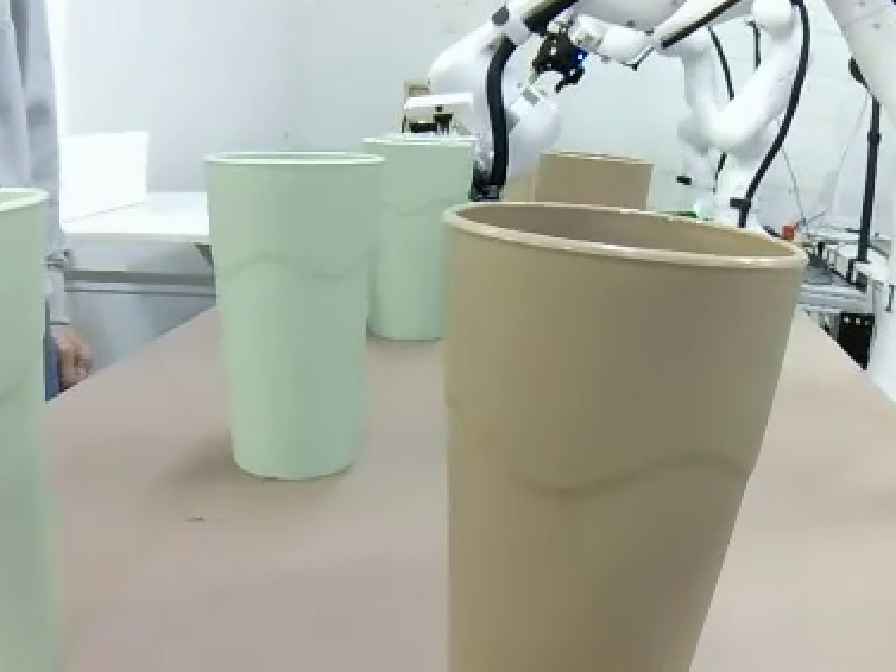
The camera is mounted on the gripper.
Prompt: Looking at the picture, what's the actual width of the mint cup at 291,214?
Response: about 7.3 centimetres

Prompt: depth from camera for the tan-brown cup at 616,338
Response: about 16.7 centimetres

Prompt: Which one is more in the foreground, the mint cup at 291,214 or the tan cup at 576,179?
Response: the mint cup

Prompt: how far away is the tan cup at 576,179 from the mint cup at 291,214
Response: about 30.0 centimetres

